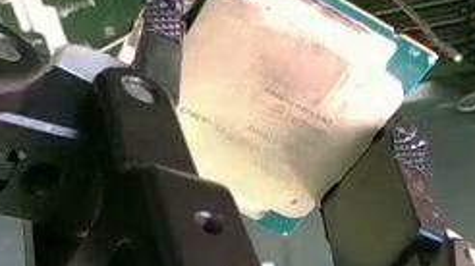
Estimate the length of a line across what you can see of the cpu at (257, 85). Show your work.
Physical size ≈ 4.0 cm
Endpoints: (183, 42), (366, 149)
Size in the image = sqrt((366 - 183)^2 + (149 - 42)^2) = 212 px
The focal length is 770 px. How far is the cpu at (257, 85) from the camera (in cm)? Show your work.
Depth = focal length * physical size / size in the image = 770 * 4.0 / 212 = 14.5 cm
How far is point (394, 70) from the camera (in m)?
0.142
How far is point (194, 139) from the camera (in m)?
0.147
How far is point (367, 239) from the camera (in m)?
0.138
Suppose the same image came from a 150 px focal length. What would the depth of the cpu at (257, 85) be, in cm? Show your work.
Depth = focal length * physical size / size in the image = 150 * 4.0 / 212 = 2.8 cm
